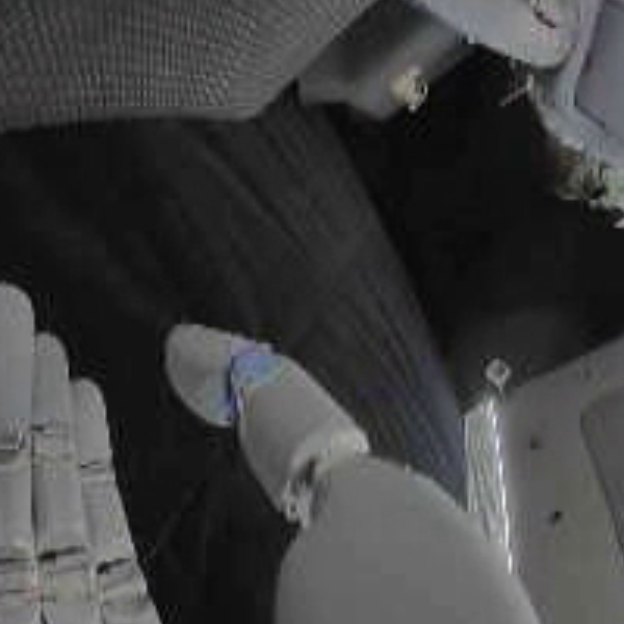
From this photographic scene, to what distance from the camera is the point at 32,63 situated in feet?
0.818

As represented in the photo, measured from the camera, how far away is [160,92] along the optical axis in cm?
44.3

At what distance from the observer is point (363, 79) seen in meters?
1.468

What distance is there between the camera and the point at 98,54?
1.005ft

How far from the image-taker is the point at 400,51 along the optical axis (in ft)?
4.470

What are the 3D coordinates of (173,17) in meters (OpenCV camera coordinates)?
(-0.106, -0.218, 0.347)

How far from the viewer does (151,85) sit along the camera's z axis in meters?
0.416

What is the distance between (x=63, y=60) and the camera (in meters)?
0.276

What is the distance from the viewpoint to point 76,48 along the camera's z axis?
0.912ft

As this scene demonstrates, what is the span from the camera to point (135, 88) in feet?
1.301
